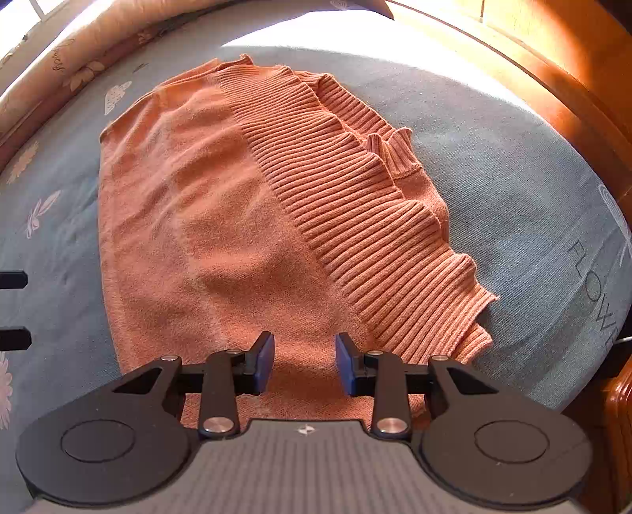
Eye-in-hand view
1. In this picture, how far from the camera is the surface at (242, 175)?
Approximately 22.9 cm.
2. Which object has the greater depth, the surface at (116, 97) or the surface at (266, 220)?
The surface at (116, 97).
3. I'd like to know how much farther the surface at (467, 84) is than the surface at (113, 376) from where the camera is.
Something like 5.5 cm.
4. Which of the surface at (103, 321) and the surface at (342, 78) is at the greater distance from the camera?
The surface at (342, 78).
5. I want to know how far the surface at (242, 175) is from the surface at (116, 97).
Close to 45.4 cm.
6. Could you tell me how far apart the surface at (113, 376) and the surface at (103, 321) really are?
It's about 5.6 cm.
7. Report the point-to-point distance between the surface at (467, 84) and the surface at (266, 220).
Roughly 30.0 cm.
